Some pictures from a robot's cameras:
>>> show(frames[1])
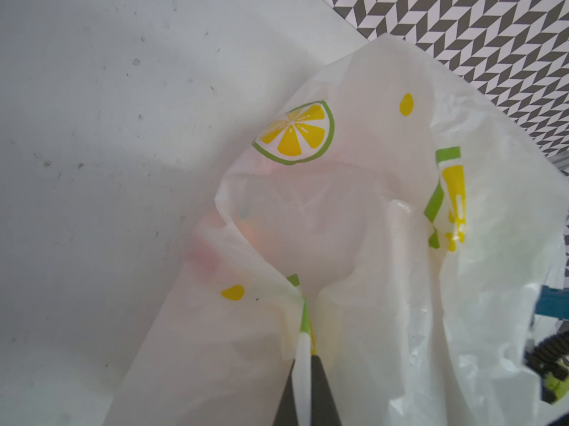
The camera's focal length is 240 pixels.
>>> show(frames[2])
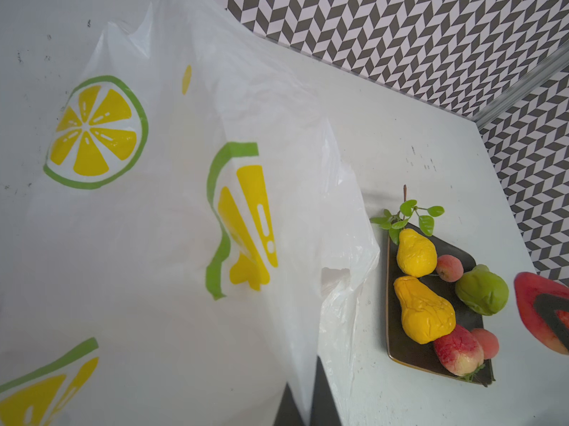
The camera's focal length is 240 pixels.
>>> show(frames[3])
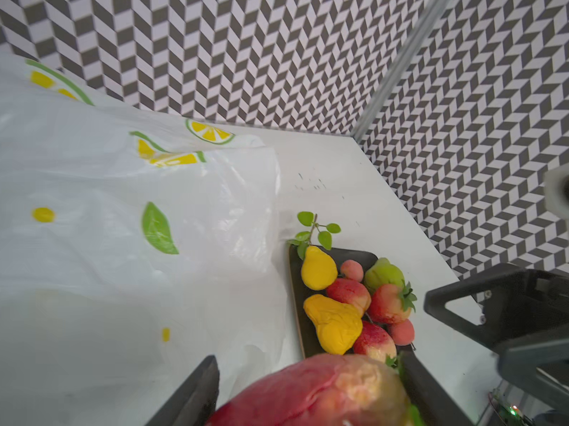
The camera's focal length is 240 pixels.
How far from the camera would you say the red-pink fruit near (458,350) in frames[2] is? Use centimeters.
29.1 cm

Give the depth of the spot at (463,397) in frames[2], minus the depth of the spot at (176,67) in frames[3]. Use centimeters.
-16.3 cm

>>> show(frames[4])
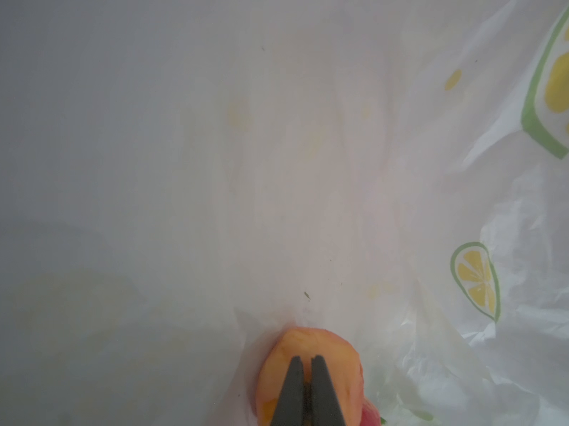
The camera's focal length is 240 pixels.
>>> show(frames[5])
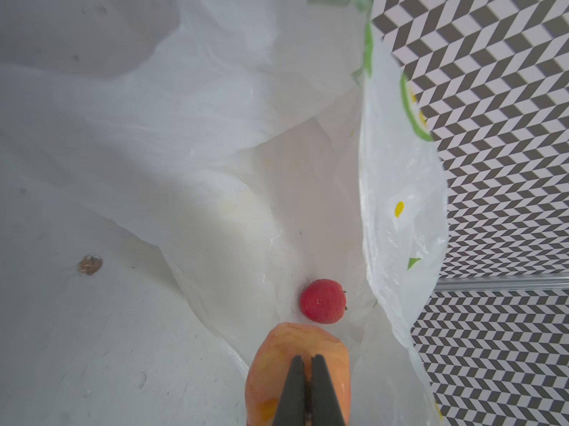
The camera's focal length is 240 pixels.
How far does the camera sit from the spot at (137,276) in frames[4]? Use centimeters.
7.2 cm

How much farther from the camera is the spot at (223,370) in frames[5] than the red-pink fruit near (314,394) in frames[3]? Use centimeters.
14.2 cm

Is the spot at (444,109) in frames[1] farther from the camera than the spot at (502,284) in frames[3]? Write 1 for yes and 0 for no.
0

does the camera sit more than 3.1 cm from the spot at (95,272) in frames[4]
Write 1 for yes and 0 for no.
1

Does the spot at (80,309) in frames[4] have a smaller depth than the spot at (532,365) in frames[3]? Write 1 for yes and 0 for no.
1

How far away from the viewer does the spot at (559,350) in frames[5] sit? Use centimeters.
55.3 cm

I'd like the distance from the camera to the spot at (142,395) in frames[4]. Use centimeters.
7.2 cm

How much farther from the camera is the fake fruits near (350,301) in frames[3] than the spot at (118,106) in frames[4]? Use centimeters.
27.4 cm

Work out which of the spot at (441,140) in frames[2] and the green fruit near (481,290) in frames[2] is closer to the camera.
the green fruit near (481,290) in frames[2]

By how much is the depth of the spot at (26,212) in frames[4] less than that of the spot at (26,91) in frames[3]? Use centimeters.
14.2 cm

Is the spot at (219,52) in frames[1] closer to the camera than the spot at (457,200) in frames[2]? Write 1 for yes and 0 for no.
1

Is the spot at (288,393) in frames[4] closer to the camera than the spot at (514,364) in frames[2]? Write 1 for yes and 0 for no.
1

